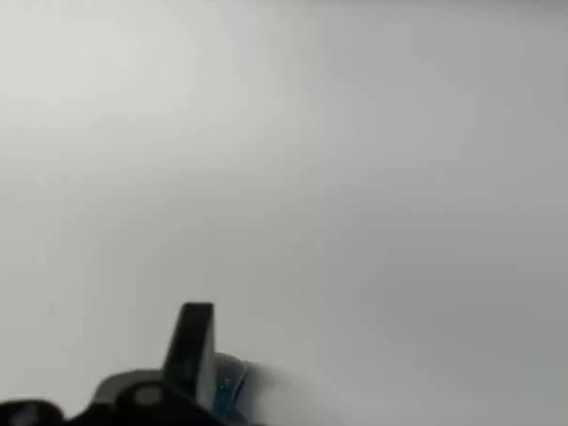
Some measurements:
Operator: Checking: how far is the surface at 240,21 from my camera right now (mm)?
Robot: Estimated at 442 millimetres.
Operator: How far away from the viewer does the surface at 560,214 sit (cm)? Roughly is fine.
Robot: 42 centimetres from the camera.
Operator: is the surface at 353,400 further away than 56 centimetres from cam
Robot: No.
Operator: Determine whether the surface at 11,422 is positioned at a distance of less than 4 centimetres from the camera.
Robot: No.
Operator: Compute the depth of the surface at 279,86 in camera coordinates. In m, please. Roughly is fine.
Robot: 0.44 metres, roughly.
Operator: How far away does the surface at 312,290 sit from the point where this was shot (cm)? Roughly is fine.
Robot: Depth: 44 centimetres.
